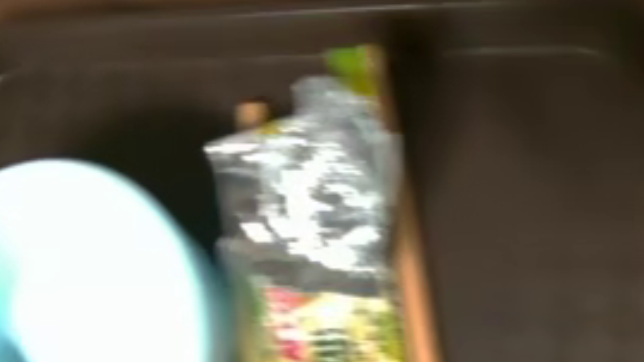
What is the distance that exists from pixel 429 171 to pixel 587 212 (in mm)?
51

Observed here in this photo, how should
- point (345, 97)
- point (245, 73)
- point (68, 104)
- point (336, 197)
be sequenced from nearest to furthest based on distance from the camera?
point (345, 97)
point (336, 197)
point (245, 73)
point (68, 104)

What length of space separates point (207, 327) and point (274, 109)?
0.09 meters

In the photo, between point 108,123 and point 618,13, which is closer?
point 618,13

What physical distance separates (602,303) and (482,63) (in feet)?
0.28

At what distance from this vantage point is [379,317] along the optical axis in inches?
9.61

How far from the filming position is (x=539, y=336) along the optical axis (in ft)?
0.77

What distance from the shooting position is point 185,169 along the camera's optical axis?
0.29 meters

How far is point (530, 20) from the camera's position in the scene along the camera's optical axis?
0.26 metres

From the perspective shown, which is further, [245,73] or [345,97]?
[245,73]

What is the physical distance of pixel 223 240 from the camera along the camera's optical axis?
0.825 ft

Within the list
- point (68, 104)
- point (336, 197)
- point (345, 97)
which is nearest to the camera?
point (345, 97)

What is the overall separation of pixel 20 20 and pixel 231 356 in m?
0.17

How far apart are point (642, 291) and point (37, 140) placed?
0.23 m

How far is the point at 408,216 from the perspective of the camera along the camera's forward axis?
0.25 m

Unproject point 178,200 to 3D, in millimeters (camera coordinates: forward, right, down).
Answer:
(284, -52, 7)

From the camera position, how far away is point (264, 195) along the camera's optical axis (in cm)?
25.2

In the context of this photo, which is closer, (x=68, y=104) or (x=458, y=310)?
(x=458, y=310)

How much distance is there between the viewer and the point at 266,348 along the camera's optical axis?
0.813ft

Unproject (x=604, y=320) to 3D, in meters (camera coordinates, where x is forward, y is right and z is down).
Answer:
(0.230, 0.085, 0.042)

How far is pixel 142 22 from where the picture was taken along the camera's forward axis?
0.30 metres

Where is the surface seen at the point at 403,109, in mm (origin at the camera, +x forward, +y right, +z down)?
(264, 27, -23)

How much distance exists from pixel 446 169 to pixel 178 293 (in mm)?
103
